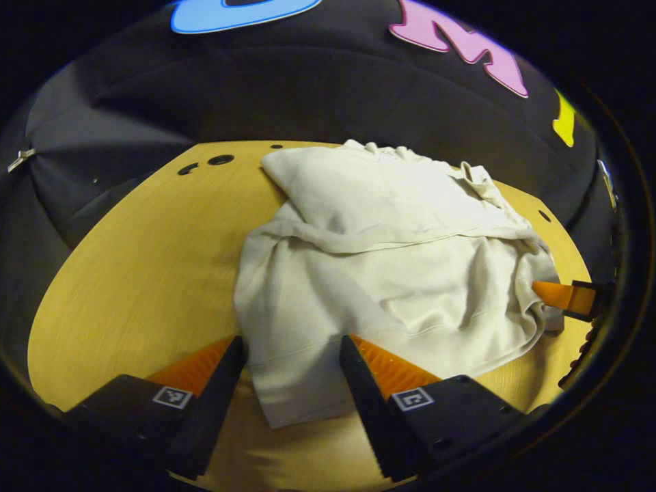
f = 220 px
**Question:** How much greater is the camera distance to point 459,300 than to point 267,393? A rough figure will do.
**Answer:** Measured from the camera, point 459,300 sits behind point 267,393 by 7 centimeters.

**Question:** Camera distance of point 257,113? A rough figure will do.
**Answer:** Along the camera's viewing axis, point 257,113 is 37 centimeters out.

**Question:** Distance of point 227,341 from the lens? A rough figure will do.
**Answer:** The camera's distance to point 227,341 comes out to 12 centimeters.

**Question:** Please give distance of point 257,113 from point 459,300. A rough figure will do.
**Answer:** Straight-line distance, point 257,113 to point 459,300: 49 centimeters.

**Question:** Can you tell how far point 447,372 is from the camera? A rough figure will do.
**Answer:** Seen from the camera, point 447,372 lies at a depth of 11 centimeters.

